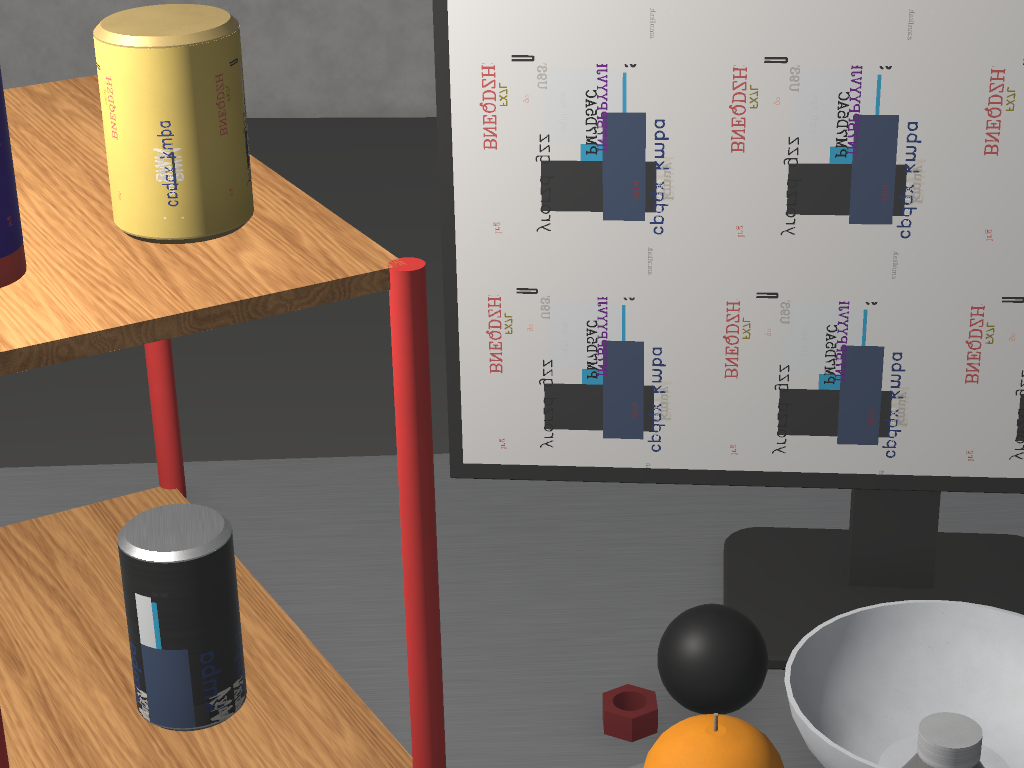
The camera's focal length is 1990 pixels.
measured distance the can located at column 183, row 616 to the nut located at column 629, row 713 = 26.8 cm
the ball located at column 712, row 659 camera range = 116.7 cm
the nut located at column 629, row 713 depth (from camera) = 117.8 cm
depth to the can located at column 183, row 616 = 114.3 cm
